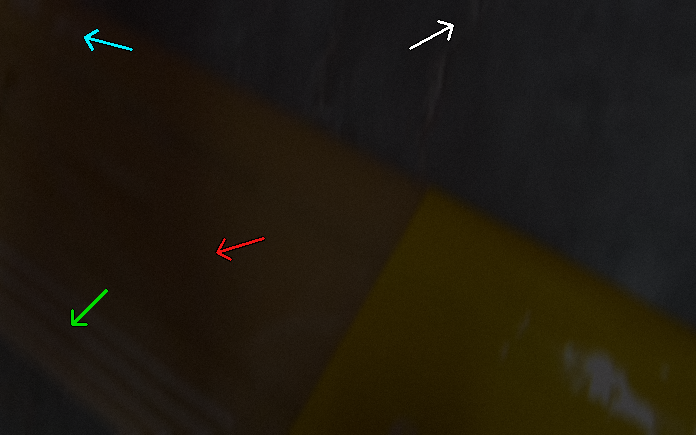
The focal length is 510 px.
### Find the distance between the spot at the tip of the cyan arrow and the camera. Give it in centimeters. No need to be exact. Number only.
12

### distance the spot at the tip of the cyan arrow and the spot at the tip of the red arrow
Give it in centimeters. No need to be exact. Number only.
6

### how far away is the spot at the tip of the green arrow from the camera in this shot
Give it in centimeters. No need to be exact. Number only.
11

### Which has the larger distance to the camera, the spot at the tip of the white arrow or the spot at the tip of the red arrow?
spot at the tip of the white arrow

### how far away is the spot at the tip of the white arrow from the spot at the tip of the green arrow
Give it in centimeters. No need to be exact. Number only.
11

